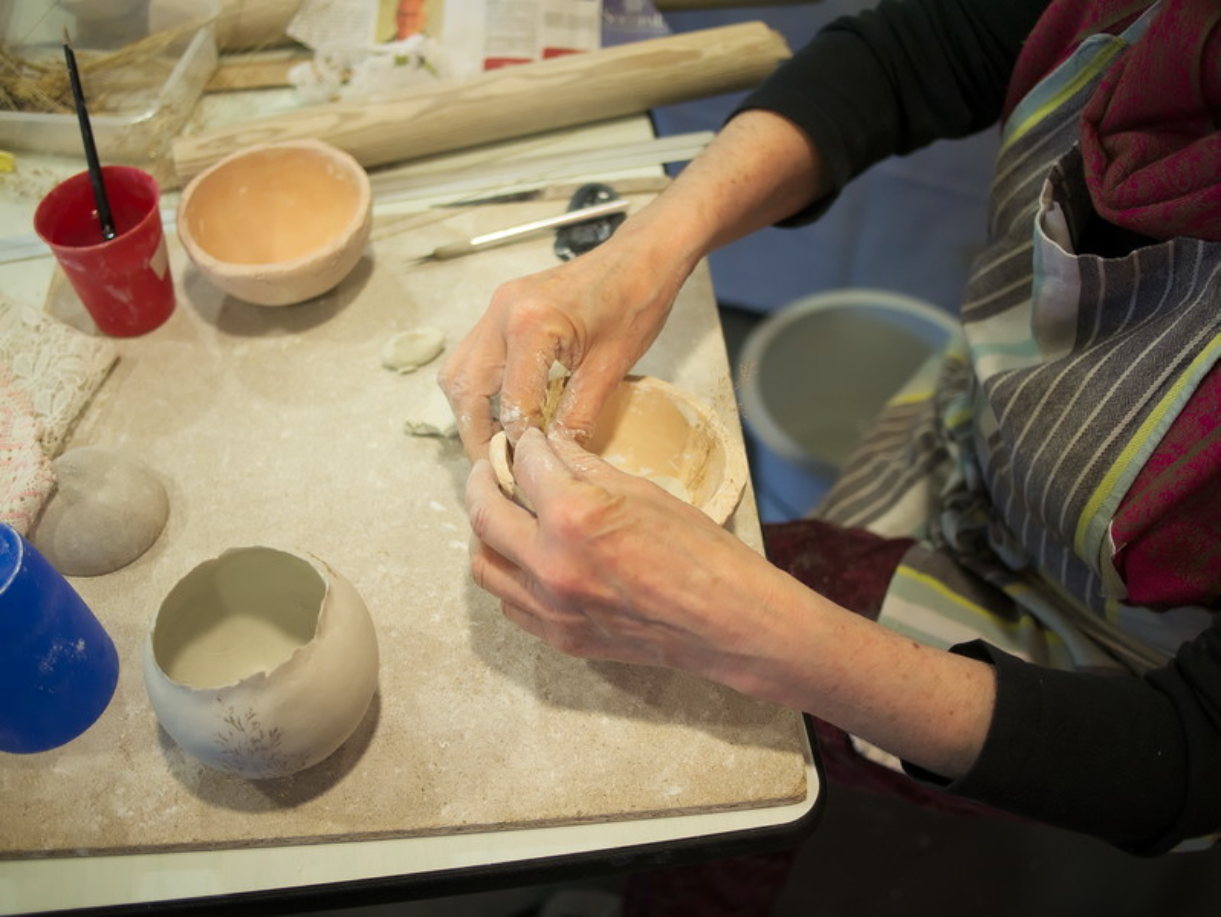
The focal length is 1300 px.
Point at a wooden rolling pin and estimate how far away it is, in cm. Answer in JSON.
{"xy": [512, 100], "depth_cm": 81.3}
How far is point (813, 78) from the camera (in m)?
0.74
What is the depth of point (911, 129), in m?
0.76
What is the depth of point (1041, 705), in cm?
56.3
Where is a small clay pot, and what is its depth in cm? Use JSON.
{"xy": [656, 447], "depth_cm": 65.2}
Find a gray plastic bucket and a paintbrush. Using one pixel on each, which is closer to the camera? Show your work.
Gray plastic bucket: pixel (827, 384), depth ~ 121.1 cm
Paintbrush: pixel (89, 144), depth ~ 66.2 cm
Comparison: 66.2 < 121.1
Closer: paintbrush
